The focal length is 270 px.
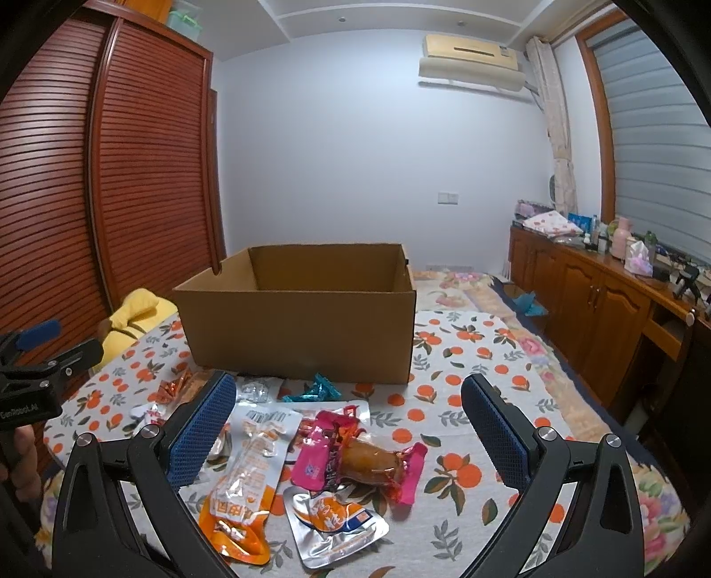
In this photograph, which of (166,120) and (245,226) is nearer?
(166,120)

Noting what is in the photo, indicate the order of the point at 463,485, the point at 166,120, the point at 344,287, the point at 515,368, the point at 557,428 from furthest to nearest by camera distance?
1. the point at 166,120
2. the point at 344,287
3. the point at 515,368
4. the point at 557,428
5. the point at 463,485

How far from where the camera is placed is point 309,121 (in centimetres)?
187.2

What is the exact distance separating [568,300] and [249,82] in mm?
2919

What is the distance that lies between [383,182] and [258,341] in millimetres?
1981

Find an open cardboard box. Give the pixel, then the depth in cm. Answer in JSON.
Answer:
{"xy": [302, 329], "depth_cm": 29.9}

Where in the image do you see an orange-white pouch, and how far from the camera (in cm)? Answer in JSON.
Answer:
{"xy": [249, 475], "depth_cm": 18.2}

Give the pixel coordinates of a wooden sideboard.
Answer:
(595,307)

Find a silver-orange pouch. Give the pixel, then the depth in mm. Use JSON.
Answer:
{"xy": [335, 527], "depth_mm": 146}

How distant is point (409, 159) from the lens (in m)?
1.921

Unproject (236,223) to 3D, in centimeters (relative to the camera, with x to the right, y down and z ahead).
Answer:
(-101.5, -64.6, 226.8)

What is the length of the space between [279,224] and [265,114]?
3.275 ft

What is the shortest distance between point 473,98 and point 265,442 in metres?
2.492

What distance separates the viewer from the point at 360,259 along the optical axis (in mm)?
499

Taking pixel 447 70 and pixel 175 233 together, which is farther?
pixel 447 70

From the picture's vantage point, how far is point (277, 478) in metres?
0.188

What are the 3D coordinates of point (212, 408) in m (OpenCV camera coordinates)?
(-0.049, 0.041, 0.084)

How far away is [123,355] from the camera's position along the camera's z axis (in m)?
0.360

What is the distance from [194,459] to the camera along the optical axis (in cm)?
6.6

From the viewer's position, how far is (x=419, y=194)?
2.021 meters

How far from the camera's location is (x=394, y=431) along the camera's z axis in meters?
0.252
